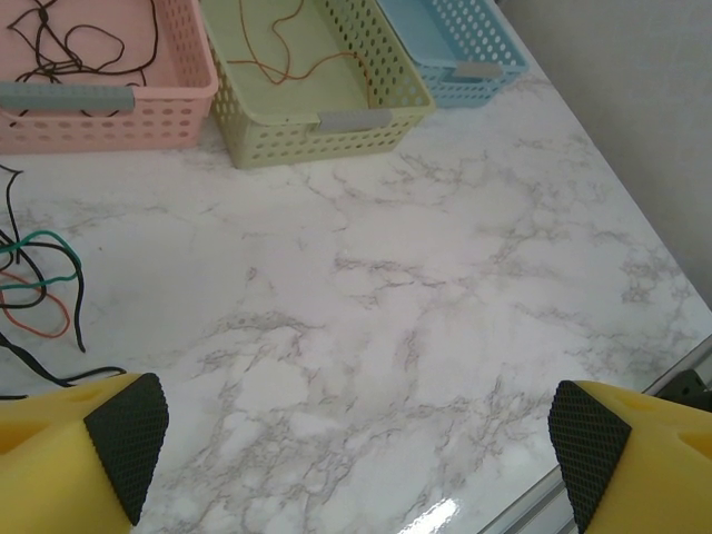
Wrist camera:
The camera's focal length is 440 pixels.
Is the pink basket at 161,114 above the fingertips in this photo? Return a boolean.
True.

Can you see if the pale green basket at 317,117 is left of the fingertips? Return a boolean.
True

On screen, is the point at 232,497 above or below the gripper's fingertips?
Below.

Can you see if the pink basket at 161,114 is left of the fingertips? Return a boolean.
True

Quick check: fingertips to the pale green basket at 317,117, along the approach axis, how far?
32.0cm.

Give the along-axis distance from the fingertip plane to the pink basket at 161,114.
28.7cm.

